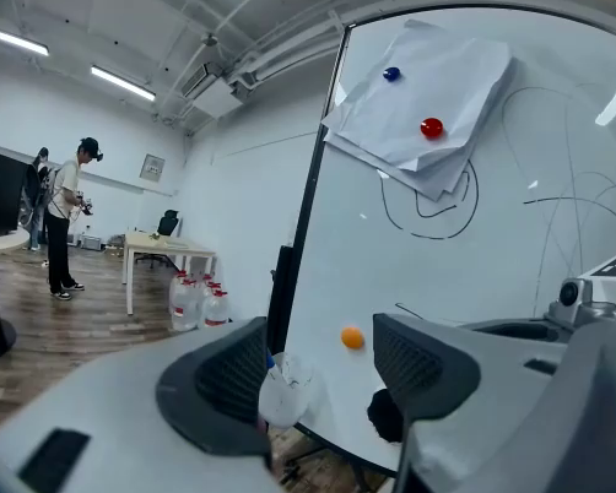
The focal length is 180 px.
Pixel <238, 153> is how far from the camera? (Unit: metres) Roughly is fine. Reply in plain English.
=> Pixel <238, 153> appears at a camera distance of 2.29 metres.
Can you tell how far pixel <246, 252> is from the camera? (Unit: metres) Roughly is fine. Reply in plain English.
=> The camera is separated from pixel <246, 252> by 1.90 metres.
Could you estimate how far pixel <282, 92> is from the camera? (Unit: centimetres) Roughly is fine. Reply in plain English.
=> Along the camera's viewing axis, pixel <282, 92> is 193 centimetres out.
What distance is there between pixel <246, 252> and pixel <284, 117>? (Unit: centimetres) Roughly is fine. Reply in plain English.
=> The real-world distance between pixel <246, 252> and pixel <284, 117> is approximately 160 centimetres.
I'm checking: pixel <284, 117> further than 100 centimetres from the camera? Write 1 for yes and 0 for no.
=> 1
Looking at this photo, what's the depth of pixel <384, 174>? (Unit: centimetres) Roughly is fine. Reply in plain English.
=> Pixel <384, 174> sits 23 centimetres from the camera.
